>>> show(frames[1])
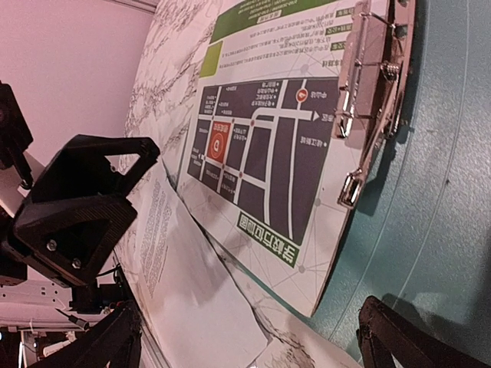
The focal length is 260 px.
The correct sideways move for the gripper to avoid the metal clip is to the left.
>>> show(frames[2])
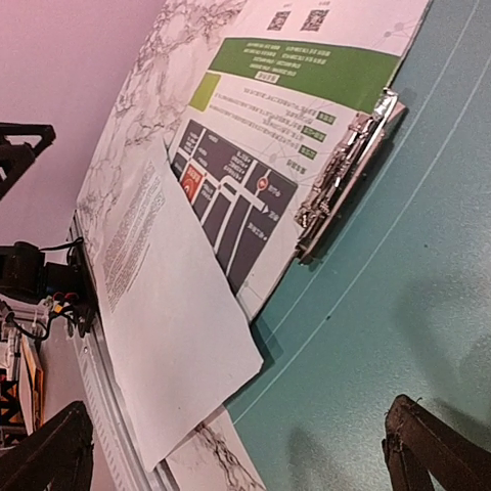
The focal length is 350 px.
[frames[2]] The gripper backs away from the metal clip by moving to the left.
